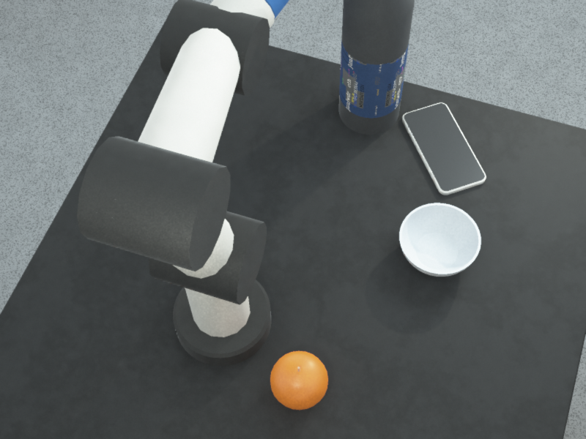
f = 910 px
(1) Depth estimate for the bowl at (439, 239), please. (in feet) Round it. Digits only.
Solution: 4
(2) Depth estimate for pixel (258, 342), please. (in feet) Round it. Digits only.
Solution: 4
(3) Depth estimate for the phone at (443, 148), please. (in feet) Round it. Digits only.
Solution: 4
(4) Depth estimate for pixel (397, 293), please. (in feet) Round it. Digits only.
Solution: 4
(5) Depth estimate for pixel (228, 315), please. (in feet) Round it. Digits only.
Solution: 4
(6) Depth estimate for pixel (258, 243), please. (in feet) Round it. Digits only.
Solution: 3
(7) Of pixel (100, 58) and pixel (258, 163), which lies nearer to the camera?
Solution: pixel (258, 163)
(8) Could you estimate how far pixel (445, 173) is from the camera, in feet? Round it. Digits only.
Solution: 4
